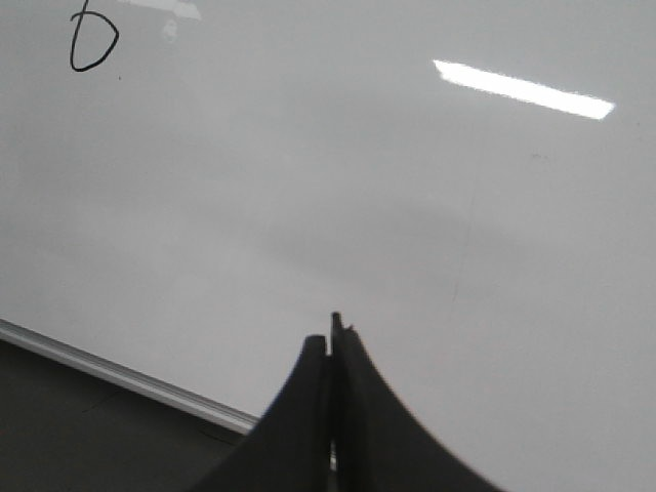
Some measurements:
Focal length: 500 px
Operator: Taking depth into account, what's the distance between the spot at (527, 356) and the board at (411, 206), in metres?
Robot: 0.122 metres.
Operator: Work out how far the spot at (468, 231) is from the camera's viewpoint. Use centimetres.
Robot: 31.9 centimetres.
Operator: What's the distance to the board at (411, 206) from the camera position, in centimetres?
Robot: 32.4 centimetres.
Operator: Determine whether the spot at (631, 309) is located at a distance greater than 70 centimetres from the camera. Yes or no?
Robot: No.
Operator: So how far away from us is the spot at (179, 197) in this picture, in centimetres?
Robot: 36.2 centimetres.
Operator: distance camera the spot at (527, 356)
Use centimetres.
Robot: 32.8 centimetres.
